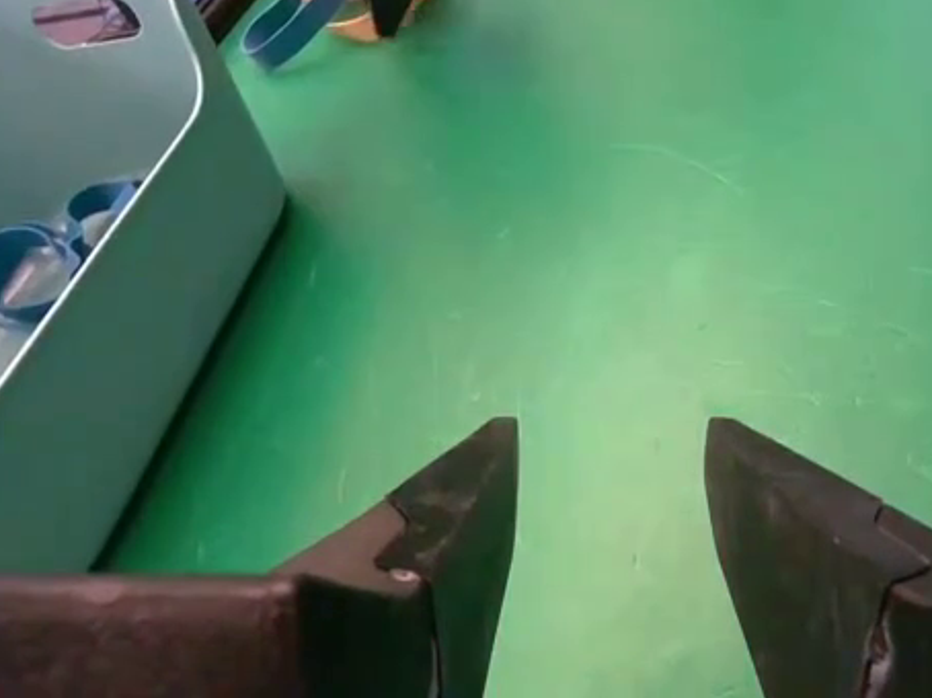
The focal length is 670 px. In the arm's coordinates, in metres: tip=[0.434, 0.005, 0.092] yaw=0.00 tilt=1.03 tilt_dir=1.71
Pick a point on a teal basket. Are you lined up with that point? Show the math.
Teal basket: pixel (33, 118)
Where the gripper would land, going straight down: (672, 616)
Offset right in the picture ≈ -0.293 m
Offset up in the picture ≈ 0.247 m
Picture right, in the arm's axes = (cos(yaw), sin(yaw)) = (cos(0.00), sin(0.00)) = (1.000, 0.000)
Picture up, in the arm's axes = (-sin(yaw), cos(yaw)) = (0.000, 1.000)
Move = offset right × picture right + offset up × picture up = -0.293 × (1.000, 0.000) + 0.247 × (0.000, 1.000) = (-0.293, 0.247) m
Target = tip + move = (0.434, 0.005) + (-0.293, 0.247) = (0.141, 0.252) m
Length of the move = √((-0.293)² + 0.247²) = 0.383 m
Lined up (within 0.02 m)? 0.383 ≥ 0.02, so no
